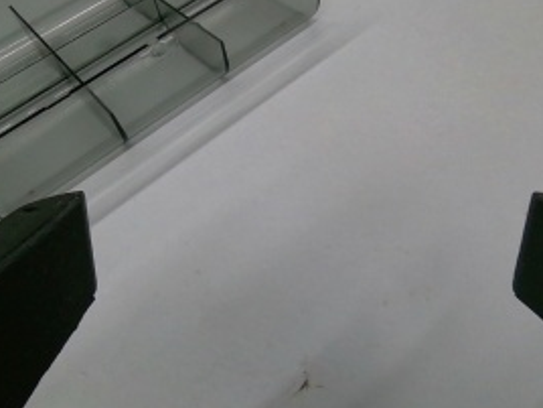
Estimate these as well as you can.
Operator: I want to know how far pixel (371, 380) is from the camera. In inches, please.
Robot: Around 5.5 inches.
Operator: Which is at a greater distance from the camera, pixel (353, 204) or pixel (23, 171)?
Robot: Pixel (23, 171).
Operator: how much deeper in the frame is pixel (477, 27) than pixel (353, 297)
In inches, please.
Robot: Around 2.5 inches.
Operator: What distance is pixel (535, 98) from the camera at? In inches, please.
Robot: Around 7.6 inches.
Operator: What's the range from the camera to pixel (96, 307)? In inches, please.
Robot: Around 6.5 inches.
